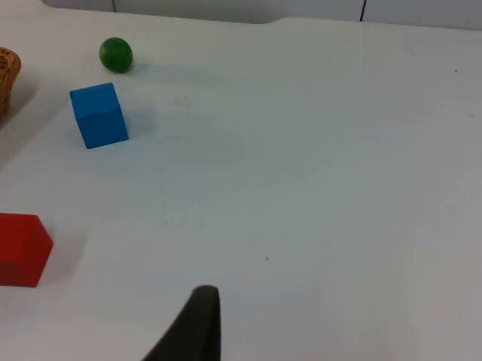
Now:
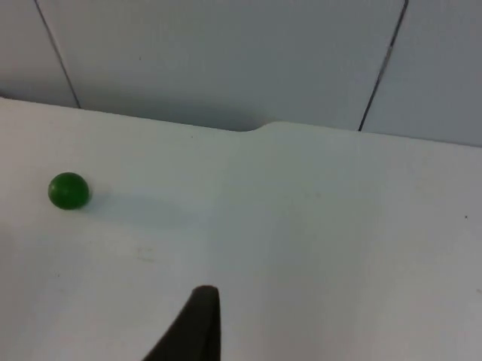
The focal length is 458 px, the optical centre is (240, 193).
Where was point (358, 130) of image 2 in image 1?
[360, 20]
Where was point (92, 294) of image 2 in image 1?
[141, 123]
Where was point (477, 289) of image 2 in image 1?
[472, 111]
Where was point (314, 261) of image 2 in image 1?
[329, 99]
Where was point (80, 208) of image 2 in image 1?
[126, 73]
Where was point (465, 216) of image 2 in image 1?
[457, 70]
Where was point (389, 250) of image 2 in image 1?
[394, 91]
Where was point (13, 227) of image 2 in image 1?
[69, 85]
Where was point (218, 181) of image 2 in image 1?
[241, 55]
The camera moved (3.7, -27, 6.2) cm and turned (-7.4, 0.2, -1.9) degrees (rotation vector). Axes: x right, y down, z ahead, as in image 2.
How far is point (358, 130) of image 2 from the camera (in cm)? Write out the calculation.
Same point in image 1: (360, 20)
Lens distortion: small
Without the rotation = (360, 20) rotated by (7.4, -0.2, 1.9) degrees = (372, -47)
Shift in y = -47 - 130 = -177 px
Pixels from centre = -47 - 193 = -240 px
Depth = (focal length * move down - pixels from centre * move ahead) / shift = (458 * (-27) - (-240) * 6.2) / (-177) = (-12366 - (-1488)) / (-177) = -10878 / (-177) = 61.5 cm
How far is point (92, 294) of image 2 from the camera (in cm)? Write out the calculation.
Same point in image 1: (141, 123)
Lens distortion: small
Without the rotation = (141, 123) rotated by (7.4, -0.2, 1.9) degrees = (140, 57)
Shift in y = 57 - 294 = -237 px
Pixels from centre = 57 - 193 = -136 px
Depth = (focal length * move down - pixels from centre * move ahead) / shift = (458 * (-27) - (-136) * 6.2) / (-237) = (-12366 - (-843.2)) / (-237) = -11522.8 / (-237) = 48.6 cm
